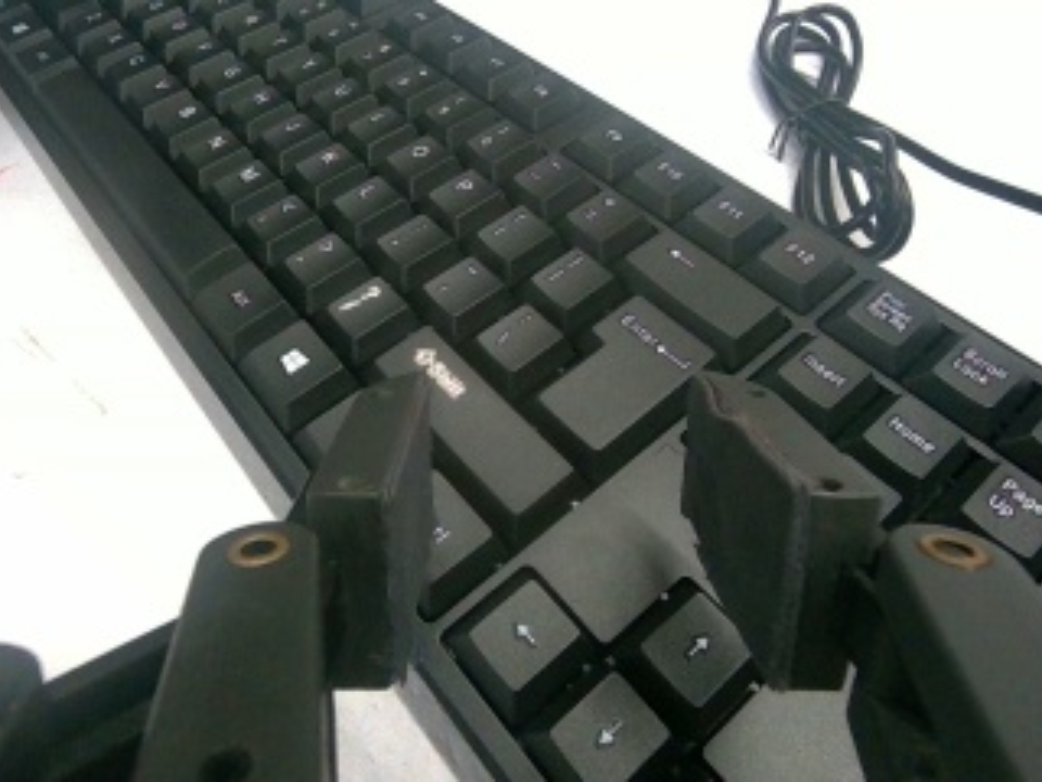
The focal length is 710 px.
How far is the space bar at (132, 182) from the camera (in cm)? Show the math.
Physical size ≈ 1.6 cm
Endpoints: (112, 199), (160, 160)
Size in the image = sqrt((160 - 112)^2 + (199 - 160)^2) = 62 px
Depth = focal length * physical size / size in the image = 710 * 1.6 / 62 = 18.3 cm
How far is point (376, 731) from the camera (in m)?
0.122
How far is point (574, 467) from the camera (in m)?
0.133
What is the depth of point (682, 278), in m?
0.151
